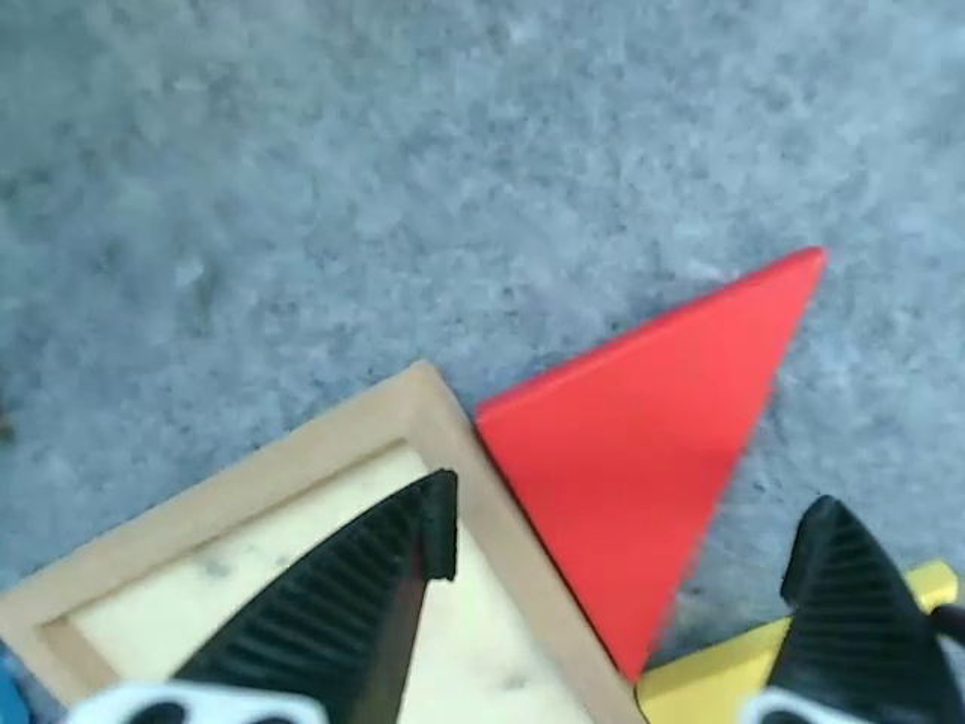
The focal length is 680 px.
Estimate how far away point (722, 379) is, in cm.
12.2
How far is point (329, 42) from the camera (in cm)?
11.9
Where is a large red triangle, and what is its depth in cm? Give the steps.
Position in the image: (618, 445)
Opposite edges: (538, 377), (733, 468)
Apparent span = √((733 − 538)² + (468 − 377)²) = 215 px
Physical span ≈ 4.0 cm
Depth = focal length × physical span ÷ apparent span = 680 × 4.0 ÷ 215 = 12.7 cm
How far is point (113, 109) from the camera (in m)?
0.128
